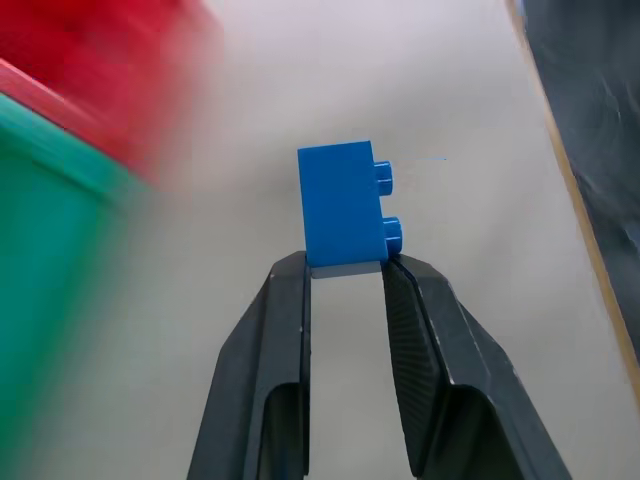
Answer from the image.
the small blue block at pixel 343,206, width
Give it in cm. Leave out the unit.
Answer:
1.9
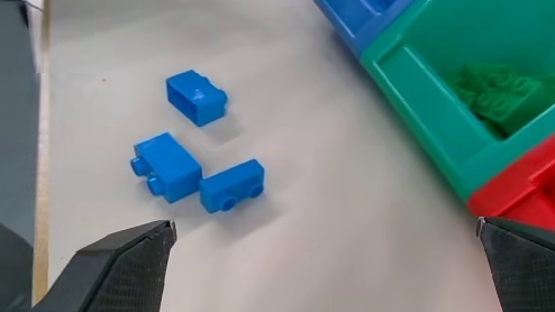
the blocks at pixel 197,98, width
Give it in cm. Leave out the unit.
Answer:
2.6
